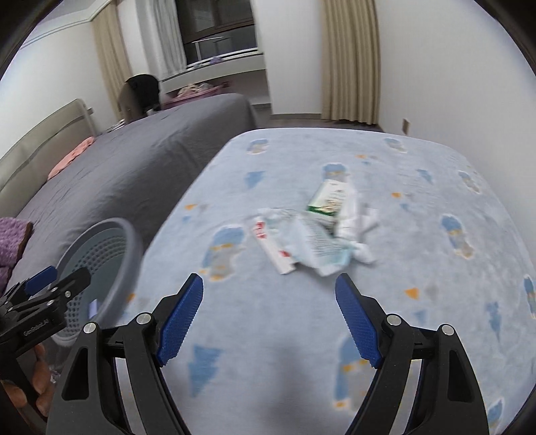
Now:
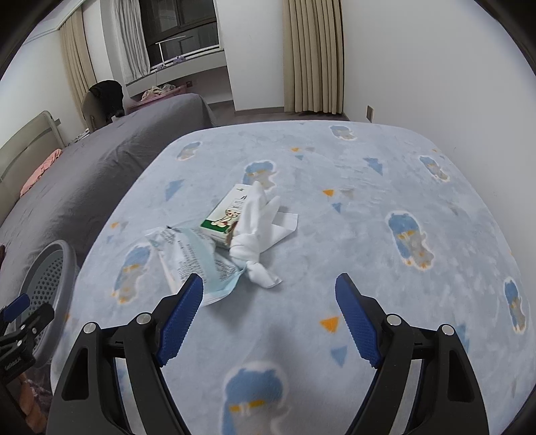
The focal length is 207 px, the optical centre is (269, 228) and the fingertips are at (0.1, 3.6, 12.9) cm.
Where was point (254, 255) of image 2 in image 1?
[356, 237]
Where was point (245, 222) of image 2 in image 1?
[348, 210]
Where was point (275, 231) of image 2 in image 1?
[366, 220]
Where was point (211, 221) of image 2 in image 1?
[314, 207]
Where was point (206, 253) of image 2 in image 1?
[318, 232]
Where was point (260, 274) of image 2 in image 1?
[364, 252]
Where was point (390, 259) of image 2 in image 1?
[445, 249]
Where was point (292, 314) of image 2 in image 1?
[387, 285]
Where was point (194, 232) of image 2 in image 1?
[302, 215]
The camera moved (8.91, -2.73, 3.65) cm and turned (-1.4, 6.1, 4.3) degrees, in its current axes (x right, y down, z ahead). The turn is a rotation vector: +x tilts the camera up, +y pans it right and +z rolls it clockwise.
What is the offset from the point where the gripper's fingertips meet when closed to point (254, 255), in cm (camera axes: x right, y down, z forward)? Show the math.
In image 1: (356, 237)
Lens distortion: too large to triangulate
Depth: about 19.1 cm
Right of the camera = (x - centre x) * depth / focal length = (254 - 269) * 19.1 / 207 = -1.4 cm
Down from the camera = (y - centre y) * depth / focal length = (255 - 228) * 19.1 / 207 = 2.5 cm
From the fingertips = (right, down, depth) - fingertips = (-1.4, 2.5, 19.1) - (0.1, 3.6, 12.9) = (-1.5, -1.1, 6.2) cm
Would closing now pinch that exact spot? no
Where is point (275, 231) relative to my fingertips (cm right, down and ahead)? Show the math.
In image 1: (366, 220)
Lens distortion: too large to triangulate
Depth: about 22.3 cm
Right of the camera = (x - centre x) * depth / focal length = (275 - 269) * 22.3 / 207 = 0.6 cm
Down from the camera = (y - centre y) * depth / focal length = (231 - 228) * 22.3 / 207 = 0.3 cm
From the fingertips = (right, down, depth) - fingertips = (0.6, 0.3, 22.3) - (0.1, 3.6, 12.9) = (0.5, -3.3, 9.4) cm
Would closing now pinch that exact spot? no
